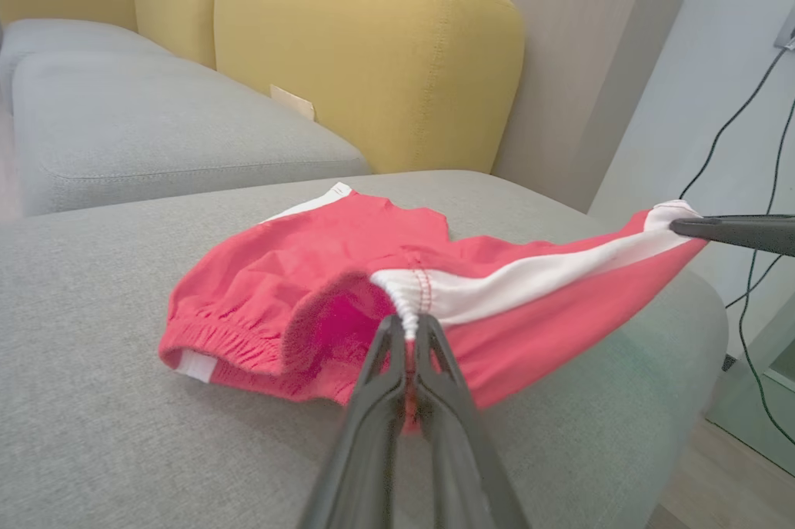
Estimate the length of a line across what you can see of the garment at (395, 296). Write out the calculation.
Real span ≈ 25.3 cm
Edges: (178, 285), (640, 309)
Apparent span = √((640 - 178)² + (309 - 285)²) = 463 px
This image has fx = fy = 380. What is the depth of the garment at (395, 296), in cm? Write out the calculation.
Distance from the camera = focal length × real span / apparent span = 380 × 25.3 / 463 = 20.8 cm
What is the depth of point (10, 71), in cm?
115.9
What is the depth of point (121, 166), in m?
0.518
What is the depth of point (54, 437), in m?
0.166
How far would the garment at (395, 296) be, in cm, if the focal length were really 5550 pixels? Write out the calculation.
Distance from the camera = focal length × real span / apparent span = 5550 × 25.3 / 463 = 303.3 cm
